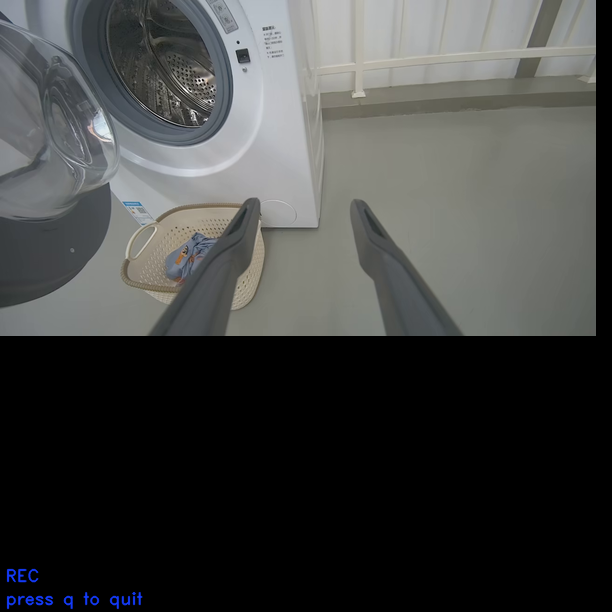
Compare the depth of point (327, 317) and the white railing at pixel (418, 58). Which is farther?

the white railing at pixel (418, 58)

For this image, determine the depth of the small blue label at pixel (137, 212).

0.670 m

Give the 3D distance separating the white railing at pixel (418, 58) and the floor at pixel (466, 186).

0.669 m

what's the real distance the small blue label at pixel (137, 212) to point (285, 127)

0.547 m

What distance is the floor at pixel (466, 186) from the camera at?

0.665 m

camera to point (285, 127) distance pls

0.436 m

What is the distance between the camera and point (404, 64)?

1.064 m

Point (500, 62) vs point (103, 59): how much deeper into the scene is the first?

0.590 m

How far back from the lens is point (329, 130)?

1.078 m

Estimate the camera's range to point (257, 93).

0.419 m

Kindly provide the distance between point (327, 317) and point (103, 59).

0.688 m

